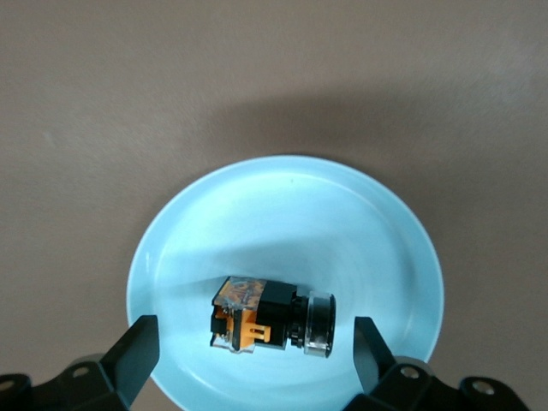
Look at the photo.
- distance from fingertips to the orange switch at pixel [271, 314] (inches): 0.6
